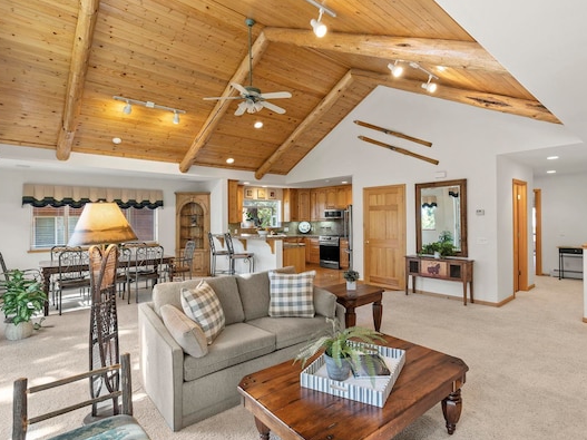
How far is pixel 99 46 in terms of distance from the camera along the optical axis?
441 centimetres

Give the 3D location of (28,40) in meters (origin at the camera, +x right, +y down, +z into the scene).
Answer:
(-3.10, -2.10, 4.10)

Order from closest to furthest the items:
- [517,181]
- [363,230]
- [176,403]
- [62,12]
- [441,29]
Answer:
[176,403]
[441,29]
[62,12]
[517,181]
[363,230]

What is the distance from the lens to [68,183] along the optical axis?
7.32 metres

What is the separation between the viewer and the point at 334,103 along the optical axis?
6.59 m

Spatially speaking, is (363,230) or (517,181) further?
(363,230)

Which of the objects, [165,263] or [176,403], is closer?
[176,403]

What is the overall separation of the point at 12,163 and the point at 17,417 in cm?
607

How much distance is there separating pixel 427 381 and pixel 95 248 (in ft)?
8.08

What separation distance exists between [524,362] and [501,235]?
8.82 feet

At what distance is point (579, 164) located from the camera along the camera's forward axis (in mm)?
5995

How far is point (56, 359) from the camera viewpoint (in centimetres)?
356

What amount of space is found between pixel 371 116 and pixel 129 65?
4.33 m

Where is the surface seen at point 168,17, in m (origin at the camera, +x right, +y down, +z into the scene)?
(-1.53, -2.50, 4.24)

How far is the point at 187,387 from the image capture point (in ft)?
7.67

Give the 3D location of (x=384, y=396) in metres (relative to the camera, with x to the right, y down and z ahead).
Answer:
(0.49, 0.93, 1.78)

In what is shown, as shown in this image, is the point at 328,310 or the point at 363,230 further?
the point at 363,230

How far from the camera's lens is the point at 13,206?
268 inches

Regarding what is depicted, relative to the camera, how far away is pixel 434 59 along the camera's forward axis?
322cm

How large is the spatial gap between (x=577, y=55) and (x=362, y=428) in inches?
103

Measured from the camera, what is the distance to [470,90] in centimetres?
440

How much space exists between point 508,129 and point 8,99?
7.19 meters

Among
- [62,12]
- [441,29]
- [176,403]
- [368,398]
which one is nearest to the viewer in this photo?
[368,398]
